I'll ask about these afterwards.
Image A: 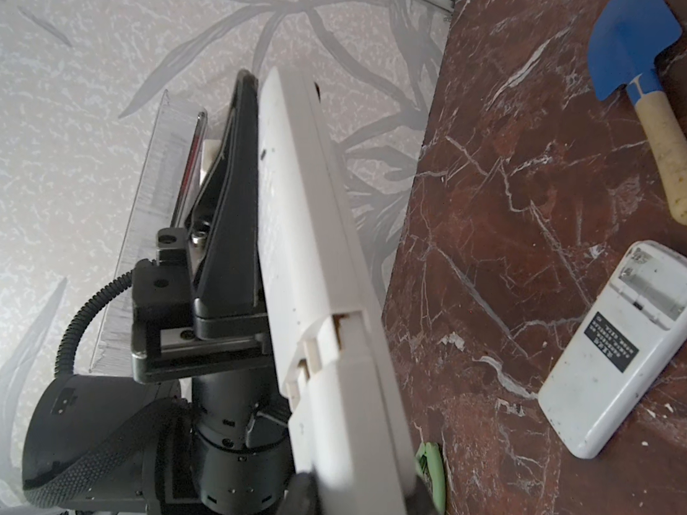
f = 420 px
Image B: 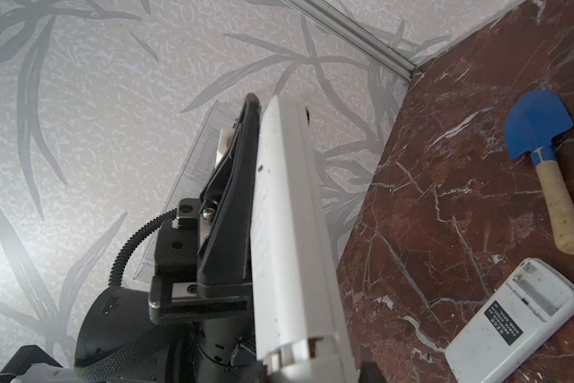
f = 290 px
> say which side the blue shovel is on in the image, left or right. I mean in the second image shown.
right
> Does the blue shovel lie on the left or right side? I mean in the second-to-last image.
right
